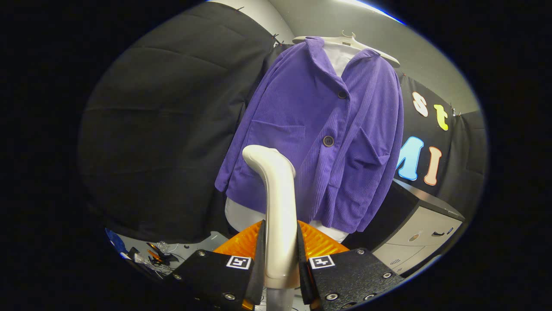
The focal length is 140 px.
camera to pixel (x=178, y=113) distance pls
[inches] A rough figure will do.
Approximately 21 inches.
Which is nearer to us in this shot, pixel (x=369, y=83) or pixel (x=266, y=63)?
That would be pixel (x=369, y=83).
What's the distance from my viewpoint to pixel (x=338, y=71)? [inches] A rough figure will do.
It's roughly 10 inches from the lens.
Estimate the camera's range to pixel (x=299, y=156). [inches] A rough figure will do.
I'd say 11 inches.
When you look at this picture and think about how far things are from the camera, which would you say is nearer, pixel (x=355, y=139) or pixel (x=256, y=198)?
That's pixel (x=355, y=139).
